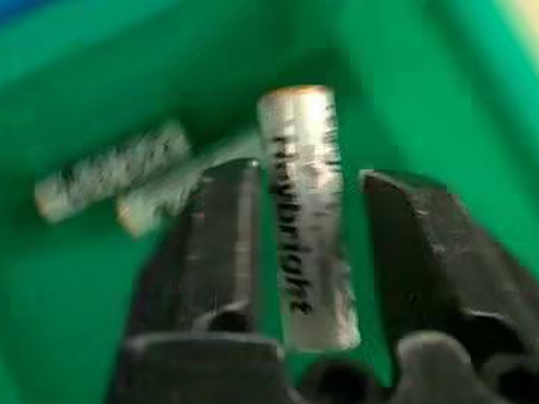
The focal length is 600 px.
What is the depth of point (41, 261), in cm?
18.5
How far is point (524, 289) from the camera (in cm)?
7.2
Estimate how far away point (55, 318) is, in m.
0.18
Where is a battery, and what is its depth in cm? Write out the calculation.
Pixel: (306, 217)
Endpoints: (276, 222), (340, 215)
Apparent span = √((340 − 276)² + (222 − 215)²) = 64 px
Real span ≈ 1.3 cm
Depth = focal length × real span ÷ apparent span = 600 × 1.3 ÷ 64 = 12.2 cm
